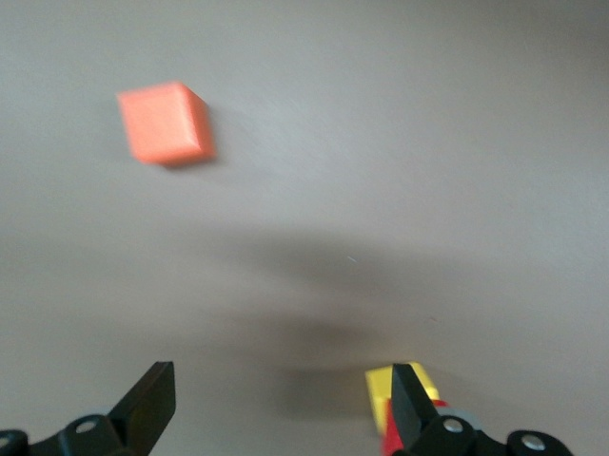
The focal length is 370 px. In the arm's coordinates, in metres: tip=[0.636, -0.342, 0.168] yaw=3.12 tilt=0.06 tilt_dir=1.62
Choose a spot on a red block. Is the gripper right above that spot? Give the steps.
Red block: at (166, 119)
Where the gripper would land: (295, 271)
Gap right in the image ~ -0.092 m
Gap up in the image ~ 0.131 m
Image right, in the arm's axes = (cos(yaw), sin(yaw)) = (cos(3.12), sin(3.12)) = (-1.000, 0.022)
Image up, in the arm's axes = (-sin(yaw), cos(yaw)) = (-0.022, -1.000)
Move = gap right * image right + gap up * image up = -0.092 * (-1.000, 0.022) + 0.131 * (-0.022, -1.000) = (0.089, -0.133) m
Goal = tip + move = (0.636, -0.342) + (0.089, -0.133) = (0.725, -0.475) m
Distance to move = sqrt(0.089**2 + (-0.133)**2) = 0.160 m
Lined up (within 0.02 m)? 0.160 >= 0.02, so no
